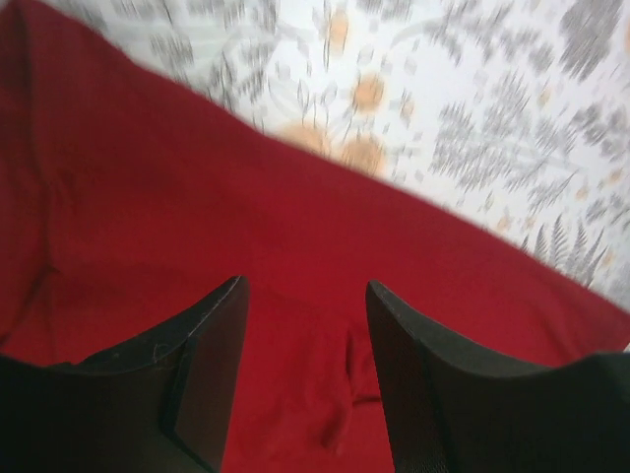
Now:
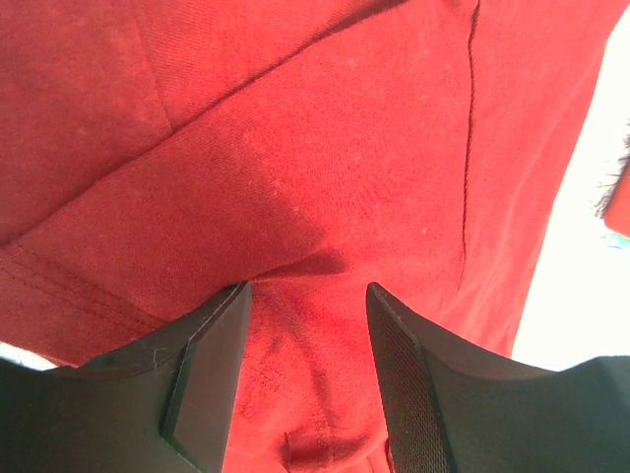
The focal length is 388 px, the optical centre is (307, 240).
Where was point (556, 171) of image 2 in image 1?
out of view
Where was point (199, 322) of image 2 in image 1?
on the gripper
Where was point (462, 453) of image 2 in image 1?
on the gripper
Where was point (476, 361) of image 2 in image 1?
on the gripper
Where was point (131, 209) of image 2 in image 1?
out of view
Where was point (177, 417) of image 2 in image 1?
on the gripper
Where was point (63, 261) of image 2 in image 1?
out of view
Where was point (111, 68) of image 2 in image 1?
out of view
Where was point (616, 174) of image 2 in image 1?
out of view
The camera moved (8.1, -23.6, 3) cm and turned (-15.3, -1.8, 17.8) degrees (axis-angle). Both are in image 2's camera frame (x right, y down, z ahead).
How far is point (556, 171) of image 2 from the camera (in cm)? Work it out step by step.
In image 1: out of view, so can't triangulate
Depth by eye ≈ 21.2 cm
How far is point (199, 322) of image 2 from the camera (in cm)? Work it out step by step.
In image 1: it moves with the camera, so can't triangulate
Depth by eye ≈ 9.8 cm
